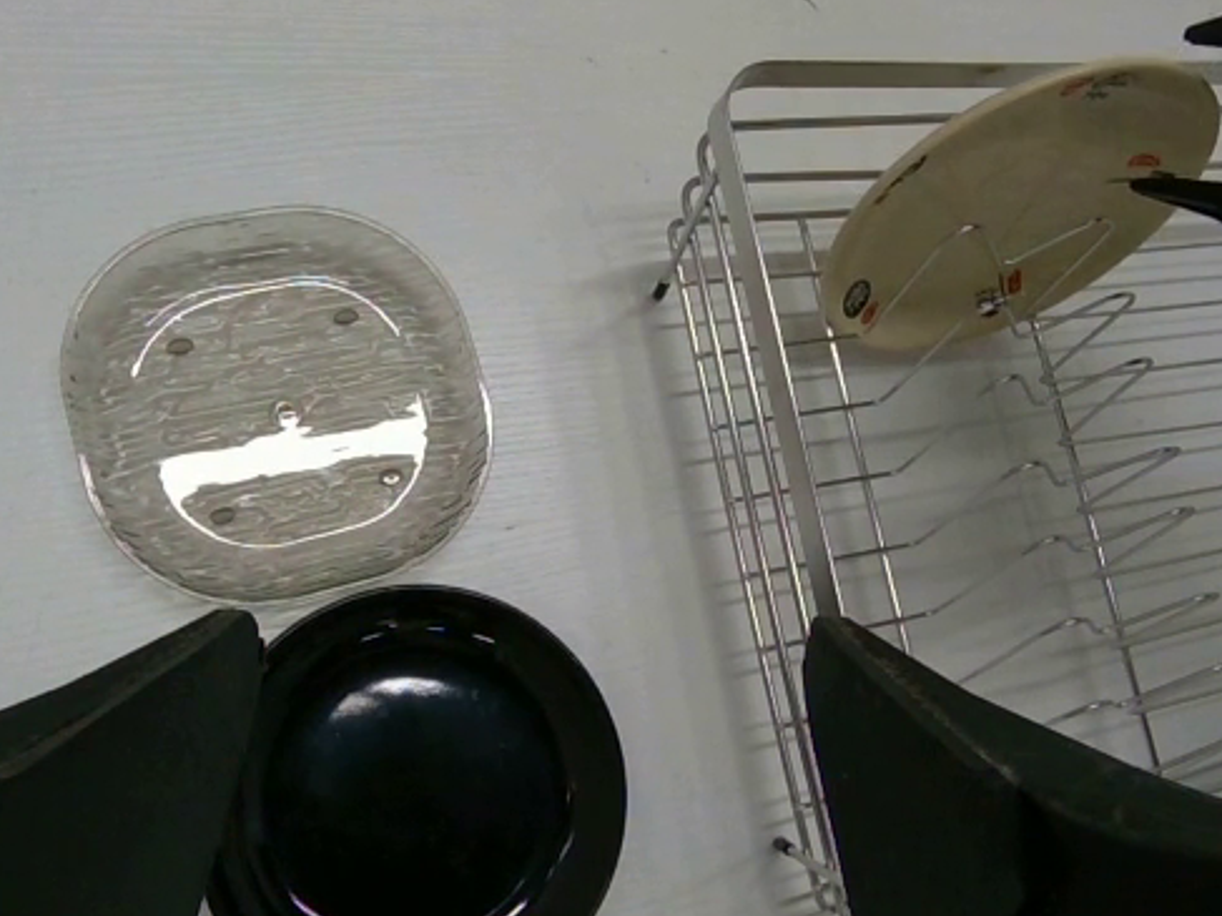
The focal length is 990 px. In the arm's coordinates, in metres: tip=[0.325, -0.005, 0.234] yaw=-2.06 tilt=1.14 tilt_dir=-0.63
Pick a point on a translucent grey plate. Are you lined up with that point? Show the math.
Translucent grey plate: at (274, 392)
Going straight down, the gripper lands at: (371, 707)
Gap right in the image: about -0.041 m
Gap up in the image: about 0.116 m
Image right, in the arm's axes = (cos(yaw), sin(yaw)) = (cos(-2.06), sin(-2.06)) = (-0.470, -0.883)
Image up, in the arm's axes = (-sin(yaw), cos(yaw)) = (0.883, -0.470)
Move = gap right * image right + gap up * image up = -0.041 * (-0.470, -0.883) + 0.116 * (0.883, -0.470) = (0.122, -0.018) m
Target = tip + move = (0.325, -0.005) + (0.122, -0.018) = (0.447, -0.023) m
Distance to move = sqrt(0.122^2 + (-0.018)^2) = 0.123 m
Lined up (within 0.02 m)? 0.123 >= 0.02, so no
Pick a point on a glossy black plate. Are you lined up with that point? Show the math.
Glossy black plate: at (425, 829)
Going straight down, the gripper lands at: (371, 707)
Gap right in the image: about 0.021 m
Gap up in the image: about -0.041 m
Image right, in the arm's axes = (cos(yaw), sin(yaw)) = (cos(-2.06), sin(-2.06)) = (-0.470, -0.883)
Image up, in the arm's axes = (-sin(yaw), cos(yaw)) = (0.883, -0.470)
Move = gap right * image right + gap up * image up = 0.021 * (-0.470, -0.883) + (-0.041) * (0.883, -0.470) = (-0.046, 0.001) m
Target = tip + move = (0.325, -0.005) + (-0.046, 0.001) = (0.279, -0.004) m
Distance to move = sqrt((-0.046)^2 + 0.001^2) = 0.046 m
Lined up (within 0.02 m)? 0.046 >= 0.02, so no
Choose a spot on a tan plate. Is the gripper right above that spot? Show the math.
Tan plate: at (1022, 171)
Going straight down, the gripper lands at: (371, 707)
Gap right in the image: about 0.224 m
Gap up in the image: about 0.199 m
Image right, in the arm's axes = (cos(yaw), sin(yaw)) = (cos(-2.06), sin(-2.06)) = (-0.470, -0.883)
Image up, in the arm's axes = (-sin(yaw), cos(yaw)) = (0.883, -0.470)
Move = gap right * image right + gap up * image up = 0.224 * (-0.470, -0.883) + 0.199 * (0.883, -0.470) = (0.070, -0.291) m
Target = tip + move = (0.325, -0.005) + (0.070, -0.291) = (0.395, -0.296) m
Distance to move = sqrt(0.070^2 + (-0.291)^2) = 0.299 m
Lined up (within 0.02 m)? 0.299 >= 0.02, so no
